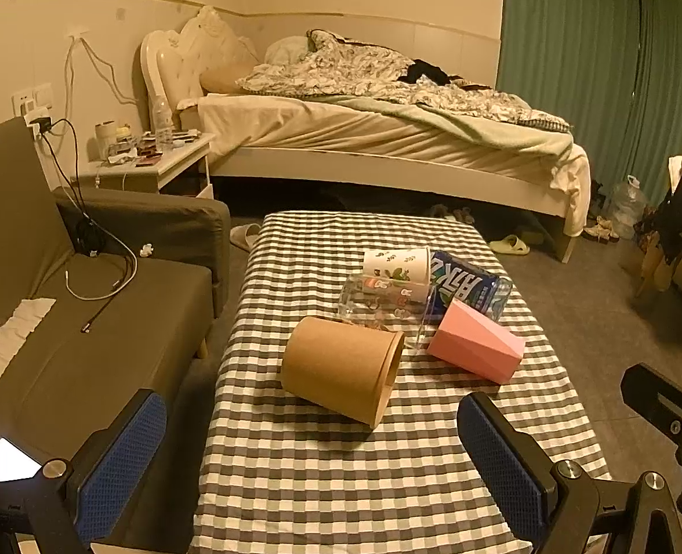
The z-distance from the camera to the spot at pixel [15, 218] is 612 mm.
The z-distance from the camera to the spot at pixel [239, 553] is 192 mm.
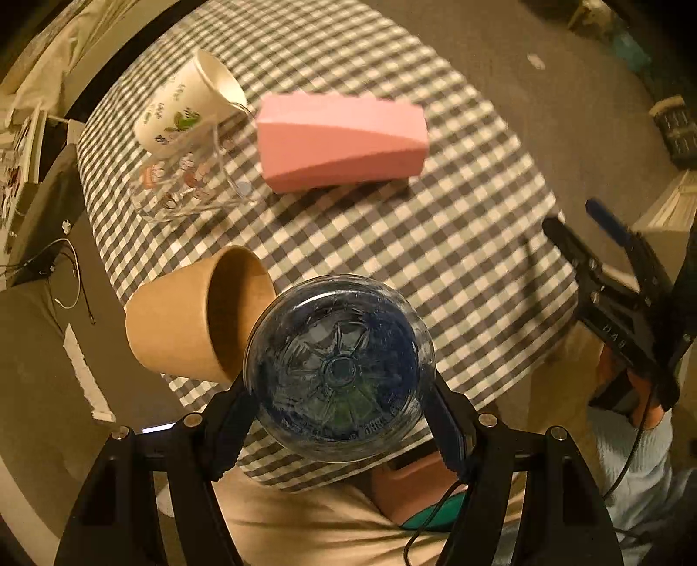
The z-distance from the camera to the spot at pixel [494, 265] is 184 mm.
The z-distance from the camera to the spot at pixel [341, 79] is 172 mm.
